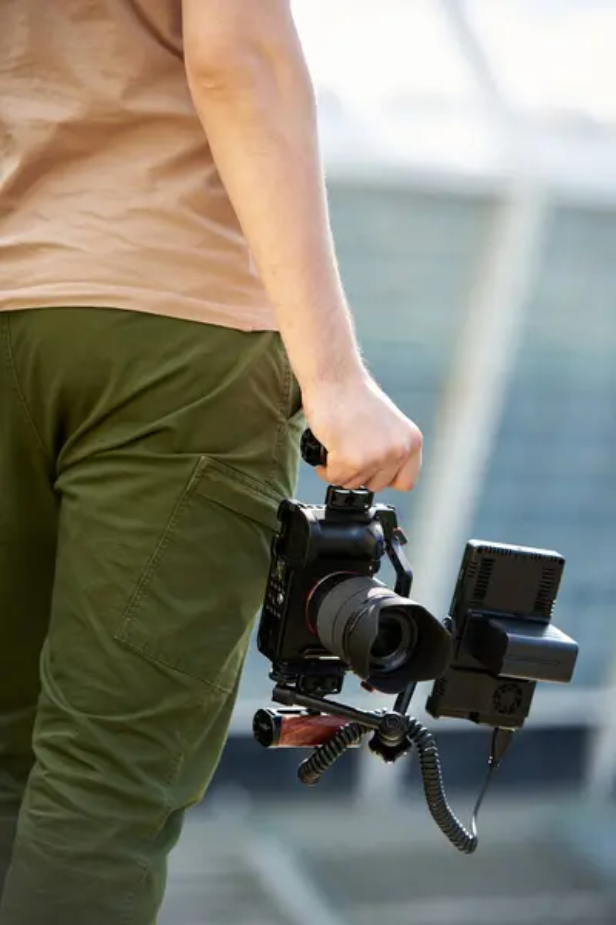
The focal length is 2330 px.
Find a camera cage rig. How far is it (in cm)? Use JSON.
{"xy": [358, 723], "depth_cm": 186.9}
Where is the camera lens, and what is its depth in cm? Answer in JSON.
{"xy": [378, 632], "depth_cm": 178.2}
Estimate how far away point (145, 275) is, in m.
1.787
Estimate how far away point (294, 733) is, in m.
1.864
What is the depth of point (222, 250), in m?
1.813
